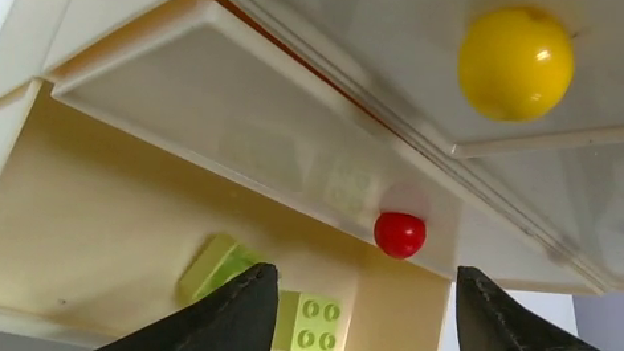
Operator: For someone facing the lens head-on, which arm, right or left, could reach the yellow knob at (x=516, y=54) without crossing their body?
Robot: left
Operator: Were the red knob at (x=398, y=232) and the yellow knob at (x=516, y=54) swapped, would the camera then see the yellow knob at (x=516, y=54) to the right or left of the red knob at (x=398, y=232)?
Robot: left
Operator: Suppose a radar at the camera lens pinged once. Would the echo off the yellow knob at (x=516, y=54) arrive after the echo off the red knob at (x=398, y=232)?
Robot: no
